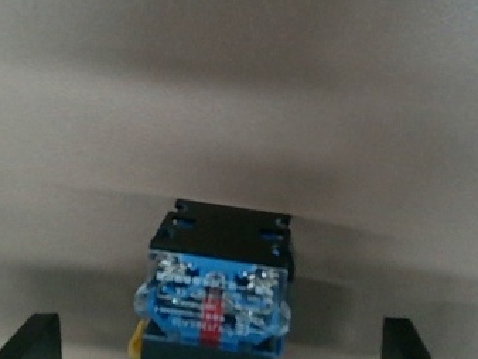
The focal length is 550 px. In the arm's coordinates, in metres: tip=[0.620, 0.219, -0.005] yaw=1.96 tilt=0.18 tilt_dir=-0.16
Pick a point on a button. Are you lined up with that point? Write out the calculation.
Button: at (215, 334)
Going straight down, the gripper lands at: (226, 329)
Gap right in the picture ≈ 0.004 m
Gap up in the picture ≈ 0.022 m
Picture right, in the arm's axes = (cos(yaw), sin(yaw)) = (cos(1.96), sin(1.96)) = (-0.379, 0.925)
Picture up, in the arm's axes = (-sin(yaw), cos(yaw)) = (-0.925, -0.379)
Move = gap right × picture right + gap up × picture up = 0.004 × (-0.379, 0.925) + 0.022 × (-0.925, -0.379) = (-0.022, -0.005) m
Target = tip + move = (0.620, 0.219) + (-0.022, -0.005) = (0.598, 0.214) m
Distance to move = √((-0.022)² + (-0.005)²) = 0.023 m
Lined up (within 0.02 m)? 0.023 ≥ 0.02, so no
